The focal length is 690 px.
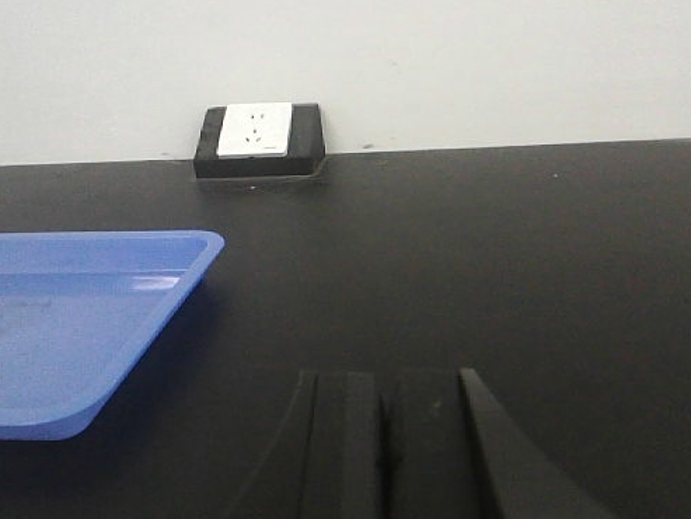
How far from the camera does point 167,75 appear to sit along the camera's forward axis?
90.4 cm

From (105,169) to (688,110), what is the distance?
0.74 meters

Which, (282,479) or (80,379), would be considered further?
(80,379)

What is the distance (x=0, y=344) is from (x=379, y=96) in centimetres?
53.3

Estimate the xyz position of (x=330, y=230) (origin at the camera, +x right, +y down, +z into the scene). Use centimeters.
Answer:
(-1.5, -2.7, 66.4)

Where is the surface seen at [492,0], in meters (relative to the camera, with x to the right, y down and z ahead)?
(0.174, -0.306, 0.808)

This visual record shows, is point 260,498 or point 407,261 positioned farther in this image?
point 407,261

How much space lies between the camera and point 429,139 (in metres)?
0.89

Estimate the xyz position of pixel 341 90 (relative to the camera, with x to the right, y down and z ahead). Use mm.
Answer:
(-5, -215, 879)

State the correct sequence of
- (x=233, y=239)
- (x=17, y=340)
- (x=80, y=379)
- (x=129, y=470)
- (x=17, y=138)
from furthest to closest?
(x=17, y=138) > (x=233, y=239) > (x=17, y=340) > (x=80, y=379) > (x=129, y=470)

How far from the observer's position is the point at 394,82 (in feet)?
2.84

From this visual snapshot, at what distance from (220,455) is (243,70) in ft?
2.02

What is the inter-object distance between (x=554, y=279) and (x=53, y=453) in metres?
0.36

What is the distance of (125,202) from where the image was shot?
2.612 feet

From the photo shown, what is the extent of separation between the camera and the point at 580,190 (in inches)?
27.48

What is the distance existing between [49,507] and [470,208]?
0.46 meters

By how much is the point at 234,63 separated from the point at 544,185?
1.385ft

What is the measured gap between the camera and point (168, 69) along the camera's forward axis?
0.90 metres

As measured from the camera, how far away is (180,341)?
1.624ft

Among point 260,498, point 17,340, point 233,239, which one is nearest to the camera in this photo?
point 260,498

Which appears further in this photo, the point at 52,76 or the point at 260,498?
the point at 52,76

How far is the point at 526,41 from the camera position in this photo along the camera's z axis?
0.82 m

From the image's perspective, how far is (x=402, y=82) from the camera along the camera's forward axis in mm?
864
